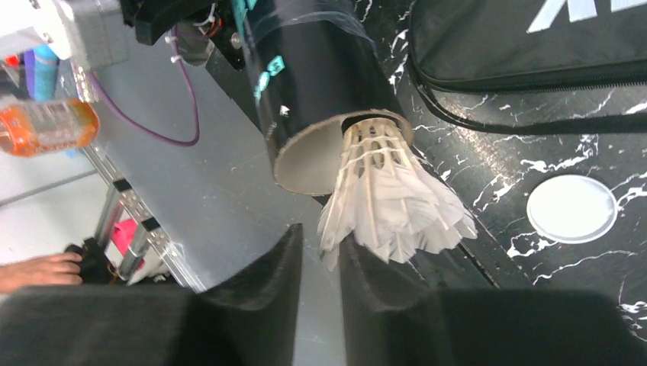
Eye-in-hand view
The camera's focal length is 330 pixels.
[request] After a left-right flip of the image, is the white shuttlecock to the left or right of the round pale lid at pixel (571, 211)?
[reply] Right.
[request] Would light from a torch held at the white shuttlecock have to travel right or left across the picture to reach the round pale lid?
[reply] Right.
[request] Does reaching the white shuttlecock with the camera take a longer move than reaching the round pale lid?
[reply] No.
